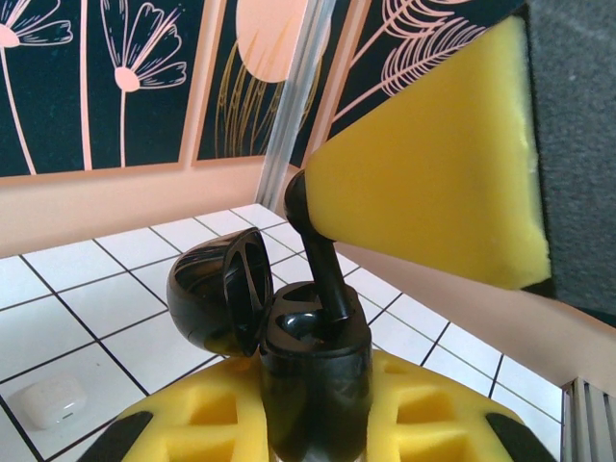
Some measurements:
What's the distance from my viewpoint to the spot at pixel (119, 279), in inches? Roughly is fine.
21 in

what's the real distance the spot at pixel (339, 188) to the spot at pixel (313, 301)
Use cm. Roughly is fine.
3 cm

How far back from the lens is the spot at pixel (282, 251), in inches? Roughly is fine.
29 in

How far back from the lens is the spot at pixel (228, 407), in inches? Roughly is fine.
3 in

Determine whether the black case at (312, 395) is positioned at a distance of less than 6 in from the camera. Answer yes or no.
yes

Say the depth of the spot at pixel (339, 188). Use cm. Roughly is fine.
7 cm

